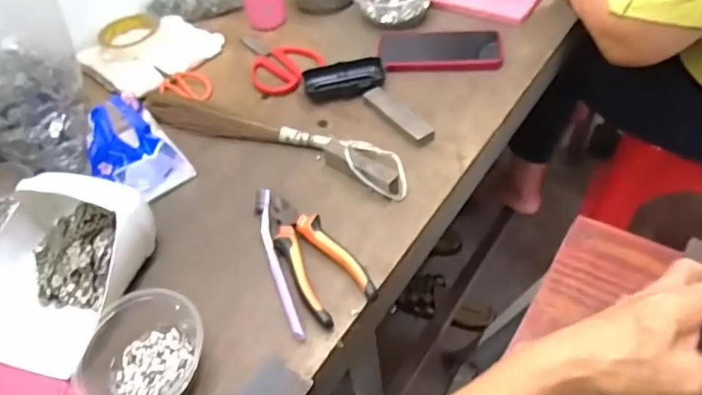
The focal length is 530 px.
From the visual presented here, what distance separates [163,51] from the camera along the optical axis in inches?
29.98

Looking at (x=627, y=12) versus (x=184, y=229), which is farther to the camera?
(x=627, y=12)

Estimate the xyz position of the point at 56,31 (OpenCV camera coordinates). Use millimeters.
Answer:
(-379, -213, 649)

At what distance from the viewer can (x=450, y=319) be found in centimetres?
109.6

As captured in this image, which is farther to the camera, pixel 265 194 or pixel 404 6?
pixel 404 6

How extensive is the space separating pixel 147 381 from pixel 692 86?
82.5 centimetres

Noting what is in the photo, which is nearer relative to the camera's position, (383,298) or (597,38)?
(383,298)

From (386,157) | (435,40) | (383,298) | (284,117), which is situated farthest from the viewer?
(435,40)

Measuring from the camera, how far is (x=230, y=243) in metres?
0.542

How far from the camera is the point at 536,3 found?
769 millimetres

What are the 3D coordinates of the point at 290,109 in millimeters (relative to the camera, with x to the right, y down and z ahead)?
(-80, -114, 676)

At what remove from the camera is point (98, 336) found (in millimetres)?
465

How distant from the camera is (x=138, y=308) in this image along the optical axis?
0.482 meters

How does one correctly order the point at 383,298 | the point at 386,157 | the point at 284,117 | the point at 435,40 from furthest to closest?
the point at 435,40
the point at 284,117
the point at 386,157
the point at 383,298

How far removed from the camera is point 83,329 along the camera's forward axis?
1.602 ft

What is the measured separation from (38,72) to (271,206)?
329mm

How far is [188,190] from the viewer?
61.3 cm

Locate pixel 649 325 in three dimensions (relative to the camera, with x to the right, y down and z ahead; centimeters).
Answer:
(17.7, 7.6, 32.8)

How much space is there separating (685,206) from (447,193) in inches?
38.37

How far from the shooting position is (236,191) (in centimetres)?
59.3

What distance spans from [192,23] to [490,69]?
1.575ft

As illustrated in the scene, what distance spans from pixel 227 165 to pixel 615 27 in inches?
20.24

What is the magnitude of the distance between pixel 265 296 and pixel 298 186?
143mm
